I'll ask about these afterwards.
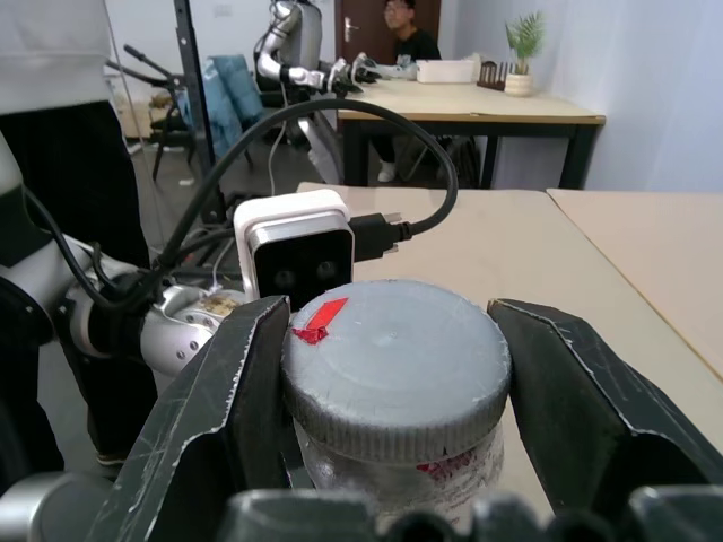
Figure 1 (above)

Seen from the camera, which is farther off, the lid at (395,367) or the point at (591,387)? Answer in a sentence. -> Of the lid at (395,367) and the point at (591,387), the more remote from the camera is the lid at (395,367).
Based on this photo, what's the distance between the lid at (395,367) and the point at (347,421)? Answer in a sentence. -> Measured point to point, the lid at (395,367) and the point at (347,421) are 1.5 centimeters apart.
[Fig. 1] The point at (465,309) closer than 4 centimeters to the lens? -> Nope
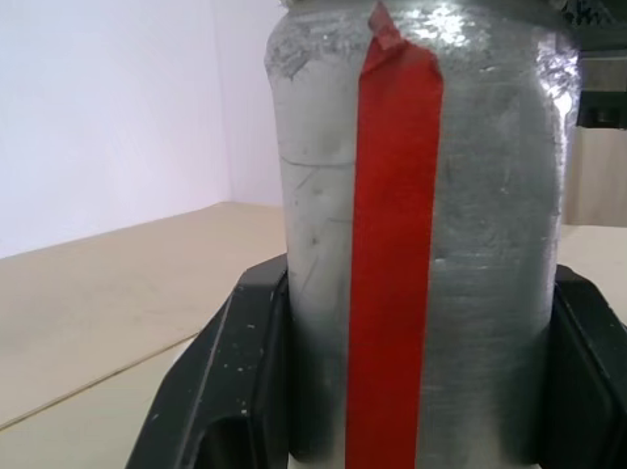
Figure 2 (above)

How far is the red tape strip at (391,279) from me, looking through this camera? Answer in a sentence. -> The red tape strip at (391,279) lies at roughly 6.1 centimeters from the camera.
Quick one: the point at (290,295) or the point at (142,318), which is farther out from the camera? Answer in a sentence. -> Between the point at (142,318) and the point at (290,295), the one lying at greater depth is the point at (142,318).
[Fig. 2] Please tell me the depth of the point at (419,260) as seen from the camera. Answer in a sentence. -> Looking through the camera, the point at (419,260) is about 6.1 centimeters away.
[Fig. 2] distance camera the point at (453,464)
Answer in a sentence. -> The photo places the point at (453,464) at a depth of 6.7 centimeters.
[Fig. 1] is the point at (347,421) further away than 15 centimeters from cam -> Nope
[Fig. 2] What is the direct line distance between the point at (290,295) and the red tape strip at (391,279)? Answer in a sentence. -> The direct distance between the point at (290,295) and the red tape strip at (391,279) works out to 1.9 centimeters.
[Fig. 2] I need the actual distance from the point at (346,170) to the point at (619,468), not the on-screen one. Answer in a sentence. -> Measured in 3D, the distance from the point at (346,170) to the point at (619,468) is 4.8 centimeters.
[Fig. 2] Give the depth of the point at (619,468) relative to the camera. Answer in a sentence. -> As far as I can tell, the point at (619,468) is 5.8 centimeters from the camera.
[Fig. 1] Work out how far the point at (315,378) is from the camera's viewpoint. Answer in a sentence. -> The distance between the lens and the point at (315,378) is 8.3 centimeters.
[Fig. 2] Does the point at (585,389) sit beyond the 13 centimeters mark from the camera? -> Nope
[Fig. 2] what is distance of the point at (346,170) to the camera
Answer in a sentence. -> The depth of the point at (346,170) is 6.2 centimeters.
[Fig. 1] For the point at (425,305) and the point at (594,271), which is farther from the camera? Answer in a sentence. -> Out of the point at (425,305) and the point at (594,271), the one further from the camera is the point at (594,271).
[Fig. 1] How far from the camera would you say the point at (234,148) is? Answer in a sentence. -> From the lens, the point at (234,148) is about 20.6 centimeters away.
